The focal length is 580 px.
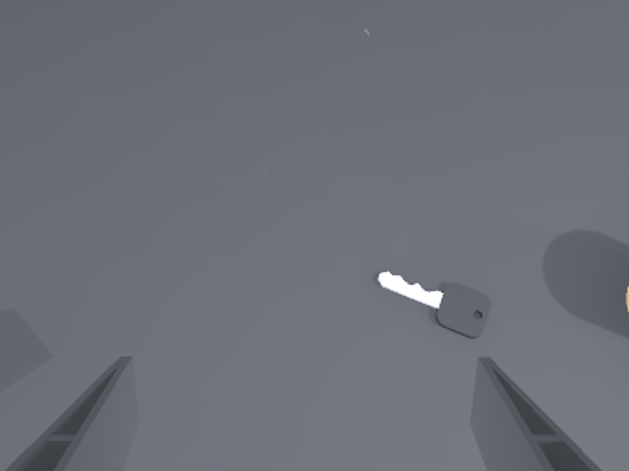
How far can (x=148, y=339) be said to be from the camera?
0.244 metres

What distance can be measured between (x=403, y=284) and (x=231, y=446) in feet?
0.324

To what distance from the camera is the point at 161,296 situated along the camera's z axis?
0.252m

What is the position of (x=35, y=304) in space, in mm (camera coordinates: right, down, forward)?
(-119, 30, 248)

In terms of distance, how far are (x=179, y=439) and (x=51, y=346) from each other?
67mm

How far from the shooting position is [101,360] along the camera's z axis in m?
0.239

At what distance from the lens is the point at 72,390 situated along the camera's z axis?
23.4 centimetres

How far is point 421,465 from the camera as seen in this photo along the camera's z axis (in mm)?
228

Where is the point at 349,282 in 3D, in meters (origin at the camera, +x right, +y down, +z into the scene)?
(0.016, 0.021, 0.259)

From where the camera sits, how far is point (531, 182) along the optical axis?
287mm

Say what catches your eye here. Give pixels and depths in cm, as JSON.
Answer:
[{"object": "key", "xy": [446, 304], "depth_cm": 25.4}]

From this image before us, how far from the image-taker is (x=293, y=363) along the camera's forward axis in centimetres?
24.3

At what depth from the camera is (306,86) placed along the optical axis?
305 millimetres
